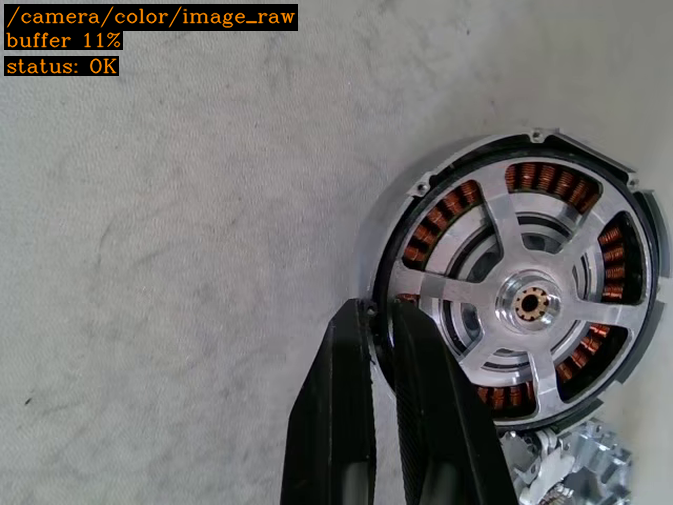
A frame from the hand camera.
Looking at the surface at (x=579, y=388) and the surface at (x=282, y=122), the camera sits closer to the surface at (x=579, y=388).
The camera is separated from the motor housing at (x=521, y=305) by 0.103 meters.
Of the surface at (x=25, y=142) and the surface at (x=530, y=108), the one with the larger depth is the surface at (x=530, y=108).
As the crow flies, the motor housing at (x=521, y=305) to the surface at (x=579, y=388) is 0.032 meters.
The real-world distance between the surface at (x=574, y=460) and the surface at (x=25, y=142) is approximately 0.179 meters.
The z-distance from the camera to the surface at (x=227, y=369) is 0.127 meters.
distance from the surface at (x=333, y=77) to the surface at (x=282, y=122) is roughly 0.025 meters
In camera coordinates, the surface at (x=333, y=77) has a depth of 0.143 meters.
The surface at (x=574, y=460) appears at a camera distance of 0.119 meters.
